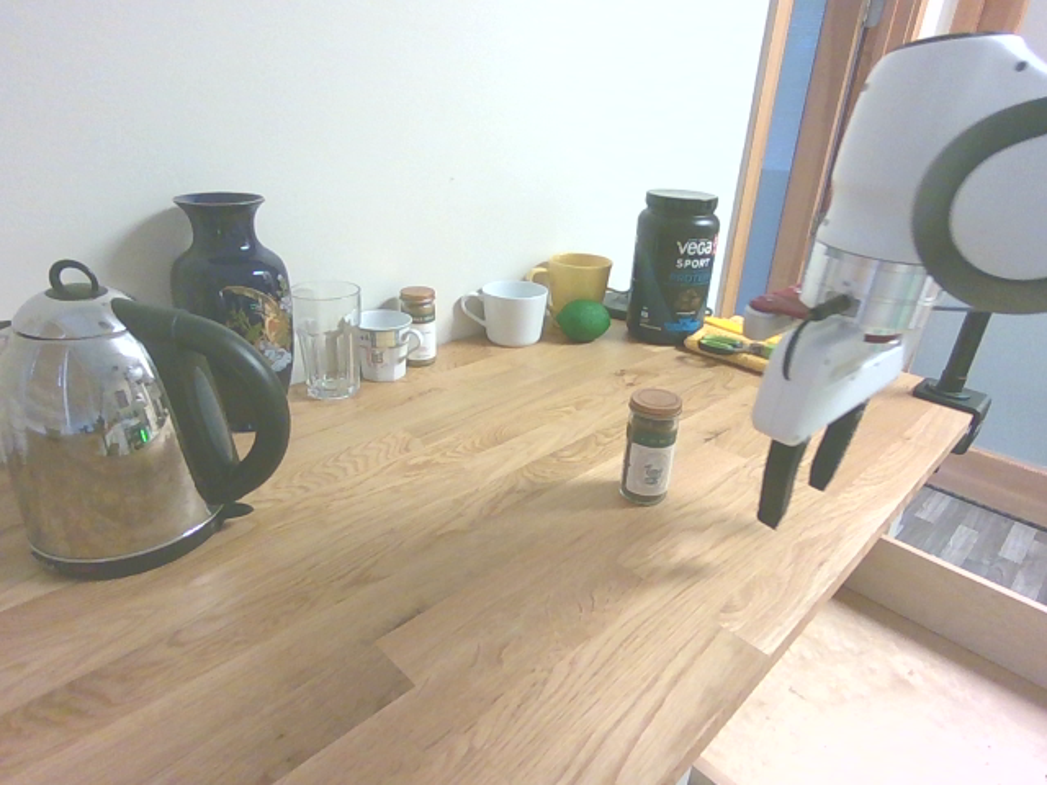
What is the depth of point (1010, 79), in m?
0.366
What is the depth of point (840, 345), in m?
0.427
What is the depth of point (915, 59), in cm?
38.2
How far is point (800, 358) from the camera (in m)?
0.421
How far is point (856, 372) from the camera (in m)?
0.473
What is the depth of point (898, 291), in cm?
42.5
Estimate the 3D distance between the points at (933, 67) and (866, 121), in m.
0.043
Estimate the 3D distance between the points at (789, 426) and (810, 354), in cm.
5.1
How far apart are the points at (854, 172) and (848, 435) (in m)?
0.232
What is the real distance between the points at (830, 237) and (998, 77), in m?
0.122
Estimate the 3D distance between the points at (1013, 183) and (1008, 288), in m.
0.050
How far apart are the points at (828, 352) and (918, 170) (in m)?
0.121
